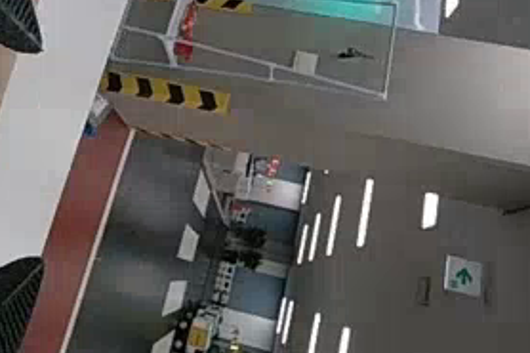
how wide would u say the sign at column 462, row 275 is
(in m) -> 0.237 m
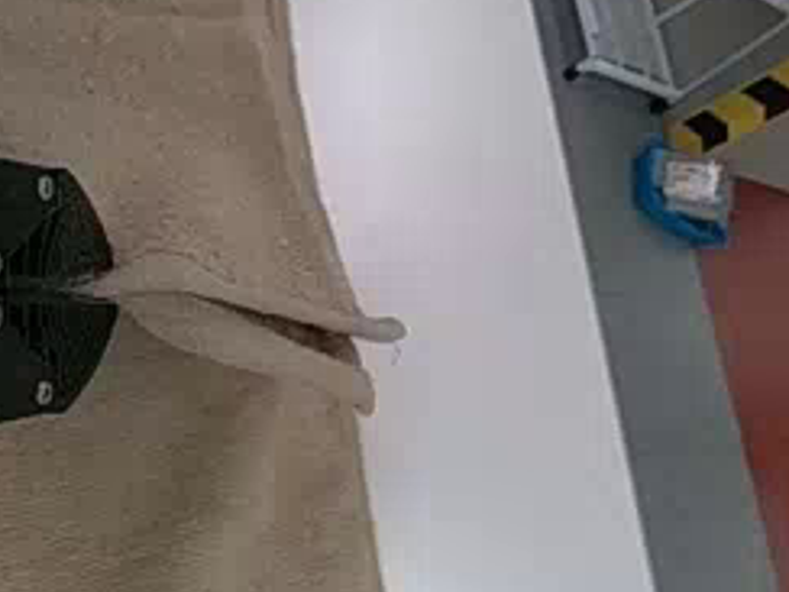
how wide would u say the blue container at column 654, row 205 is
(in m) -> 0.264 m
